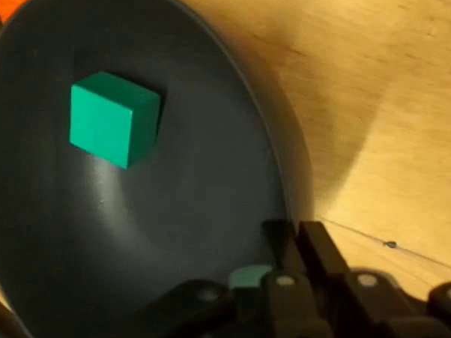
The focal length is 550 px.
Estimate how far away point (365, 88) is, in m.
0.258
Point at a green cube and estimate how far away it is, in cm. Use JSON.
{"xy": [104, 123], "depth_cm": 23.3}
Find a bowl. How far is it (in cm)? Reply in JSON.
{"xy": [195, 198], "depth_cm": 24.8}
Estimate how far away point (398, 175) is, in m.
0.275
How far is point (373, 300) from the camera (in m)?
0.120
